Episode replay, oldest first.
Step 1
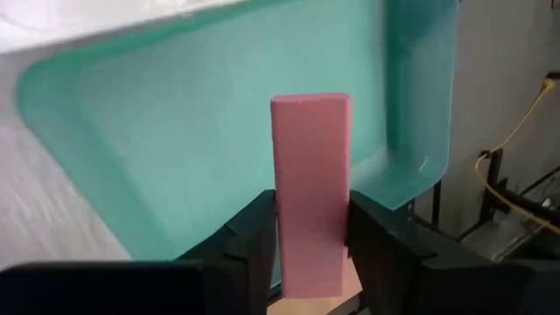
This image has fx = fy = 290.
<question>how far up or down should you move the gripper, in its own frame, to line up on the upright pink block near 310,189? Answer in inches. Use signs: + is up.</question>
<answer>0.5</answer>
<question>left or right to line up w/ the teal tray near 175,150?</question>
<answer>left</answer>
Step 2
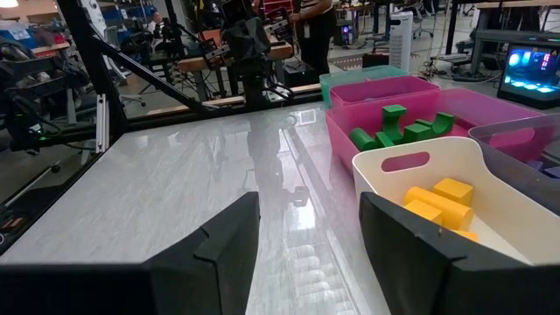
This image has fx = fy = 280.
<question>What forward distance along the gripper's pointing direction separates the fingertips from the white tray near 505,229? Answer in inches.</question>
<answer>5.2</answer>
